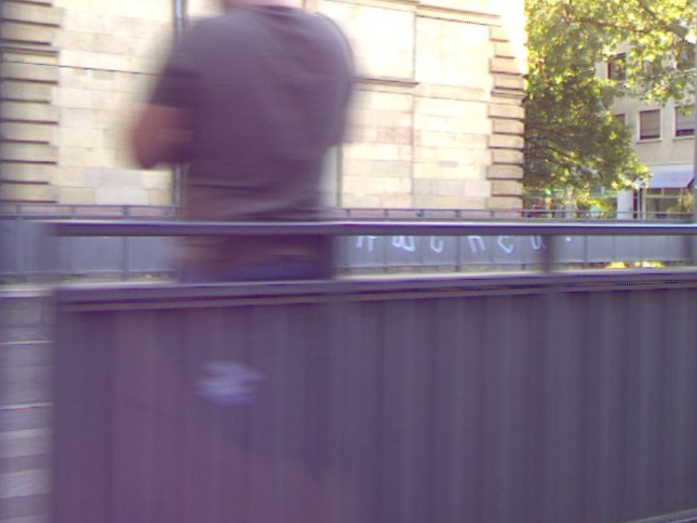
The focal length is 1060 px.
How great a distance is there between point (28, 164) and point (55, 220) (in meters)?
17.5

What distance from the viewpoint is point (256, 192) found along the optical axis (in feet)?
7.87

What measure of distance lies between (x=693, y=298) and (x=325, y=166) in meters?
1.42

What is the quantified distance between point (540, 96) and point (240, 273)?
129 feet

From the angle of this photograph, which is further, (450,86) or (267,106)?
(450,86)

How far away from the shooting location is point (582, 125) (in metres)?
38.5

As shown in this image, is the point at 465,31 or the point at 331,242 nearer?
the point at 331,242

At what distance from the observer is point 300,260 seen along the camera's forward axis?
2476 mm

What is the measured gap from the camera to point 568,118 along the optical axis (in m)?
39.8

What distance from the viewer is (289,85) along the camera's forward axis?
2.37 meters

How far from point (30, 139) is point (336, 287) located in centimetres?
1733

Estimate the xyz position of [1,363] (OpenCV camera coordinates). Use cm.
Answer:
(-265, 75, 799)

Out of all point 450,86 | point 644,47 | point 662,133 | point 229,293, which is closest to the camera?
point 229,293

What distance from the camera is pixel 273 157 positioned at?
239cm

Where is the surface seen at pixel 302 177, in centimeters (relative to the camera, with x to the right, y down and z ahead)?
(-11, -19, 244)

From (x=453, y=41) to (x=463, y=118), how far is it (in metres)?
1.70

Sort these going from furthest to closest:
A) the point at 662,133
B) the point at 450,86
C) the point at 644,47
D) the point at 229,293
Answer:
the point at 662,133 → the point at 644,47 → the point at 450,86 → the point at 229,293

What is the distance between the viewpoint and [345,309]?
8.36ft

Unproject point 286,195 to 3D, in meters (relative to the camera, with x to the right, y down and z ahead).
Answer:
(-0.15, -0.15, 2.43)

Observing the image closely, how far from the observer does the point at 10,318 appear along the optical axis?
10.6 m

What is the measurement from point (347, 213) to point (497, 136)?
2327 cm

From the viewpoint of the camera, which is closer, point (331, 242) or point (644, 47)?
point (331, 242)

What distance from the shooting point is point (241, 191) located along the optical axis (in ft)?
7.81
